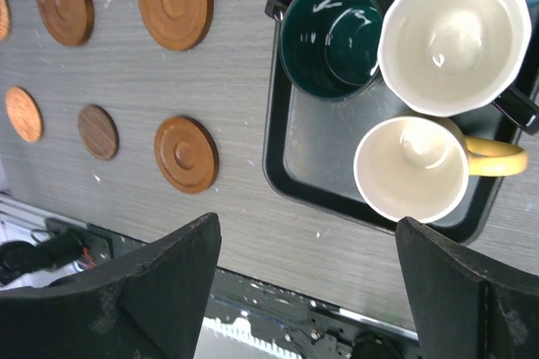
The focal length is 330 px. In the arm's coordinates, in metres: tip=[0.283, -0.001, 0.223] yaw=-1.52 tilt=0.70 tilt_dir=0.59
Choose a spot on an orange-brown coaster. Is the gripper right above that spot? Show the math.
Orange-brown coaster: at (176, 14)
Spot straight below the gripper: (371, 163)
Offset right in the image ~ -0.266 m
Offset up in the image ~ 0.142 m
Image right, in the arm's axes = (cos(yaw), sin(yaw)) = (cos(-1.52), sin(-1.52)) = (0.051, -0.999)
Image up, in the arm's axes = (-sin(yaw), cos(yaw)) = (0.999, 0.051)
Move = offset right * image right + offset up * image up = -0.266 * (0.051, -0.999) + 0.142 * (0.999, 0.051) = (0.128, 0.273) m
Target = tip + move = (0.283, -0.001) + (0.128, 0.273) = (0.411, 0.272) m
Distance to move = sqrt(0.128**2 + 0.273**2) = 0.302 m
Lined up (within 0.02 m)? 0.302 >= 0.02, so no
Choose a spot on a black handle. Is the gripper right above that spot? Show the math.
Black handle: at (513, 104)
Spot straight below the gripper: (371, 163)
Offset right in the image ~ 0.089 m
Offset up in the image ~ 0.049 m
Image right, in the arm's axes = (cos(yaw), sin(yaw)) = (cos(-1.52), sin(-1.52)) = (0.051, -0.999)
Image up, in the arm's axes = (-sin(yaw), cos(yaw)) = (0.999, 0.051)
Move = offset right * image right + offset up * image up = 0.089 * (0.051, -0.999) + 0.049 * (0.999, 0.051) = (0.053, -0.086) m
Target = tip + move = (0.283, -0.001) + (0.053, -0.086) = (0.336, -0.087) m
Distance to move = sqrt(0.053**2 + (-0.086)**2) = 0.101 m
Lined up (within 0.02 m)? 0.101 >= 0.02, so no
